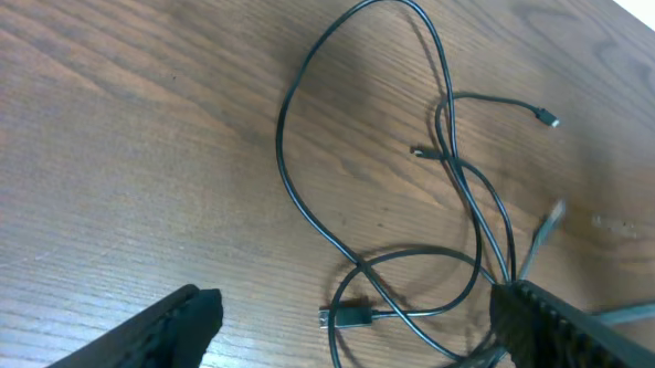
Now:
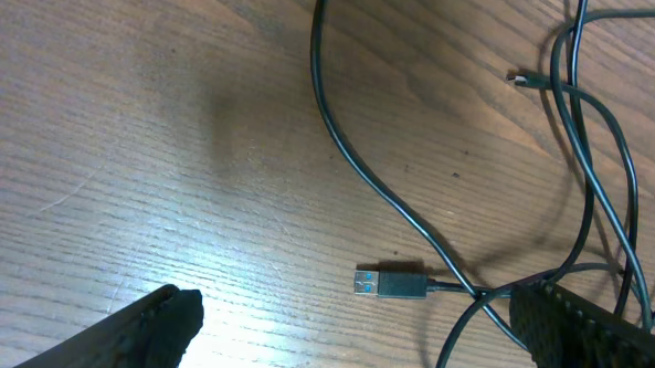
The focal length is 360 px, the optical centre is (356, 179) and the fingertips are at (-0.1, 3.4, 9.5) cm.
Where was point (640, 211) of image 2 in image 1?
[516, 245]
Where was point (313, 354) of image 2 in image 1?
[282, 365]
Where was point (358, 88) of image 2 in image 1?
[308, 169]
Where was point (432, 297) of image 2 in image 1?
[376, 323]
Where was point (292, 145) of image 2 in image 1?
[264, 208]
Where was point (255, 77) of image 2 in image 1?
[240, 165]
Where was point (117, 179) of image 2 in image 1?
[145, 236]
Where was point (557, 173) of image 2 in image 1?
[454, 221]
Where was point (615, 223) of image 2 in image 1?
[498, 254]
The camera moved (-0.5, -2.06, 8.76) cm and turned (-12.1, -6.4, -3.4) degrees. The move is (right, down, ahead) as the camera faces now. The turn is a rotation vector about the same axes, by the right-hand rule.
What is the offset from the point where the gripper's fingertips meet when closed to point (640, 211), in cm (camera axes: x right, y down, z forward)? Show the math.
Match in image 1: (516, 245)
Lens distortion: small
Without the rotation = (516, 245) rotated by (12.1, 6.4, 3.4) degrees = (561, 181)
Disparity in x = 561 - 640 = -79 px
Pixels from centre = 561 - 356 = 205 px
Depth = (focal length · move right - pixels from centre · move ahead) / disparity = (360 · (-0.5) - 205 · 8.76) / (-79) = (-180 - 1795.8) / (-79) = -1975.8 / (-79) = 25.0 cm
Right of the camera ≈ 20.0 cm
Down from the camera ≈ 2.3 cm
Offset = (right, down, depth) - fingertips = (20.0, 2.3, 25.0) - (-0.1, 3.4, 9.5) = (20.1, -1.1, 15.5) cm
If I closed now, would that point be between the fingertips? no
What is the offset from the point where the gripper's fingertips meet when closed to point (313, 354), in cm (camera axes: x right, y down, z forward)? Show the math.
Match in image 1: (282, 365)
Lens distortion: small
Without the rotation = (282, 365) rotated by (12.1, 6.4, 3.4) degrees = (320, 272)
Disparity in y = 272 - 354 = -82 px
Pixels from centre = 272 - 179 = 93 px
Depth = (focal length · move down - pixels from centre · move ahead) / disparity = (360 · (-2.06) - 93 · 8.76) / (-82) = (-741.6 - 814.68) / (-82) = -1556.28 / (-82) = 19.0 cm
Right of the camera = (x - centre x) · depth / focal length = (313 - 356) · 19.0 / 360 = -2.3 cm
Down from the camera = (y - centre y) · depth / focal length = (354 - 179) · 19.0 / 360 = 9.2 cm
Offset = (right, down, depth) - fingertips = (-2.3, 9.2, 19.0) - (-0.1, 3.4, 9.5) = (-2.2, 5.8, 9.5) cm
If I closed now, would that point be between the fingertips? no
